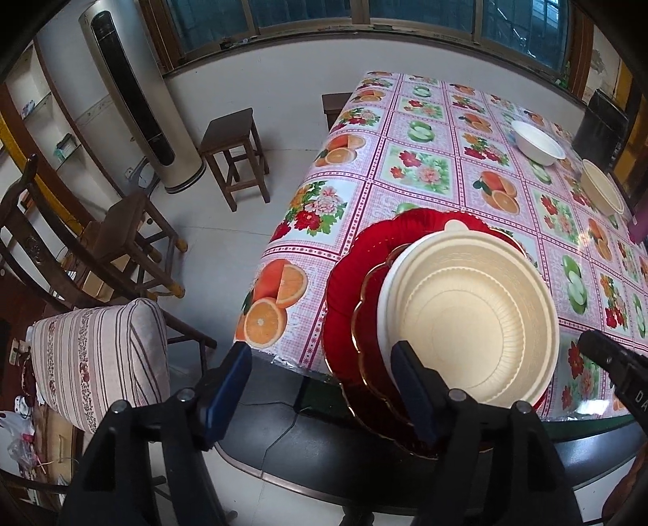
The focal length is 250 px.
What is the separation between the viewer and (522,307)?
0.146 m

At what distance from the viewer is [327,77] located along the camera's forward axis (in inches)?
41.14

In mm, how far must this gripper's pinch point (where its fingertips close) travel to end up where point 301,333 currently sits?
74

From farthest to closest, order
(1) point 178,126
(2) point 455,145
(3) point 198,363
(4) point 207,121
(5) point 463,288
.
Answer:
(4) point 207,121 > (1) point 178,126 > (3) point 198,363 > (2) point 455,145 > (5) point 463,288

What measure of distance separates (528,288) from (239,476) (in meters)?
1.089

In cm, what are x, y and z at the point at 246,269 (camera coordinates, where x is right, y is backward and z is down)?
(-35.3, -116.7, -4.4)

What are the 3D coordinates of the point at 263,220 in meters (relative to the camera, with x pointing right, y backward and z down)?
(-0.309, -1.302, -0.317)

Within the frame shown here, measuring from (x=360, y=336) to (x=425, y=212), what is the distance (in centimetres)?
12.5

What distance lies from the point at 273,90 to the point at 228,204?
0.780 m

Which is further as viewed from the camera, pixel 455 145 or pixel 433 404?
pixel 455 145

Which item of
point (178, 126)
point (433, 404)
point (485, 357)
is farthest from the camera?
point (178, 126)

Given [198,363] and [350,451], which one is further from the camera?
[198,363]

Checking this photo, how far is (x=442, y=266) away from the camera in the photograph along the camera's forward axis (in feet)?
0.571

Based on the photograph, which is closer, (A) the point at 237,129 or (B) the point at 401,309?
(B) the point at 401,309

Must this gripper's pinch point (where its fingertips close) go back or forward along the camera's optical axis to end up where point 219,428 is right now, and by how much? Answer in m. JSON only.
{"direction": "back", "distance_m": 0.061}

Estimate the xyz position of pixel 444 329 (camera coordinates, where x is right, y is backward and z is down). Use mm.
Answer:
(93, -168, 38)

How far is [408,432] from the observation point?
0.126m

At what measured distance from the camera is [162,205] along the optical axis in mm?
1544

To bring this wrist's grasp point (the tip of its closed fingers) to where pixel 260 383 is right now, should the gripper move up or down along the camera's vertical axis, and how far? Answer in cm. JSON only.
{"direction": "down", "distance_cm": 5.2}

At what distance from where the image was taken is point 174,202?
1.530 metres

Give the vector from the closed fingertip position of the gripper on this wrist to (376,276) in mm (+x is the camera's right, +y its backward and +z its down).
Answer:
(41, -48, -36)

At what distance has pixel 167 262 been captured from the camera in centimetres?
108.7

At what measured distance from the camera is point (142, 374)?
1.194 ft

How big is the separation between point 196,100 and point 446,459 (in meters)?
2.003

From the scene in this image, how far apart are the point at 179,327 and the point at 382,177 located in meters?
0.810

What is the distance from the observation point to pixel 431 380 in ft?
0.266

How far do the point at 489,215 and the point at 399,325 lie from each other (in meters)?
0.216
